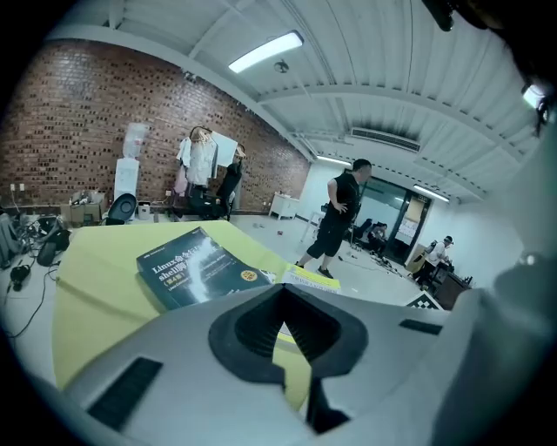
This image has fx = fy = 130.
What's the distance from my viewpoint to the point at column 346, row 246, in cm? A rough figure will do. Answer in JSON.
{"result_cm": 377}

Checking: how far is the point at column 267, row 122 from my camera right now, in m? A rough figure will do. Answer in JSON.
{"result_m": 2.85}

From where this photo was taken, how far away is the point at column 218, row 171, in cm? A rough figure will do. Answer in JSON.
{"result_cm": 243}

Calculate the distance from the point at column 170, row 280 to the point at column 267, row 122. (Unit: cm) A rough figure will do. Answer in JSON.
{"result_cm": 374}

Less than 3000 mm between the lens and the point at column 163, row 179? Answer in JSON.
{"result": true}

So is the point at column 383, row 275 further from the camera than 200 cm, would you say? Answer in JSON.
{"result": true}

